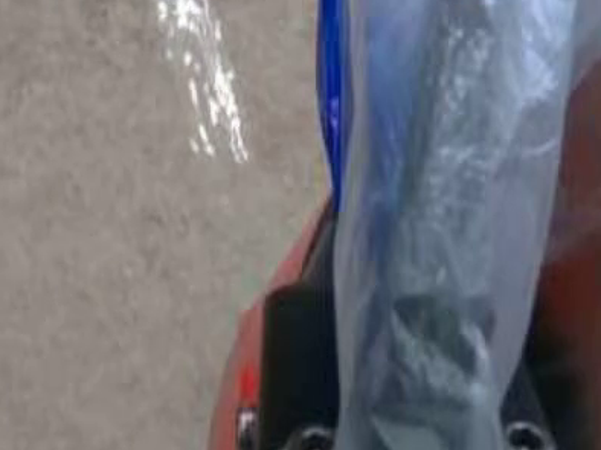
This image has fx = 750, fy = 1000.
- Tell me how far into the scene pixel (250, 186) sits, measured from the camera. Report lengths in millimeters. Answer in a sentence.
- Along the camera's viewing axis, pixel (250, 186) is 499 millimetres out.
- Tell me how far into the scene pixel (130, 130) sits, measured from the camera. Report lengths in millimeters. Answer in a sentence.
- Along the camera's viewing axis, pixel (130, 130) is 496 millimetres out.
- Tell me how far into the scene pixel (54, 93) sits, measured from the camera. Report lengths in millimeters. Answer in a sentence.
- Along the camera's viewing axis, pixel (54, 93) is 495 millimetres out.
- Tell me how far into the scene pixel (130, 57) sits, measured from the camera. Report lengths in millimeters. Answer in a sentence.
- Along the camera's viewing axis, pixel (130, 57) is 516 millimetres out.
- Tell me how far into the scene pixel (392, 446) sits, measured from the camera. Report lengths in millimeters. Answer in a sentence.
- Along the camera's viewing axis, pixel (392, 446) is 92 millimetres out.
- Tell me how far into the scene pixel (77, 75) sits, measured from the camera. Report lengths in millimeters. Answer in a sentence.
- Along the camera's viewing axis, pixel (77, 75) is 504 millimetres out.
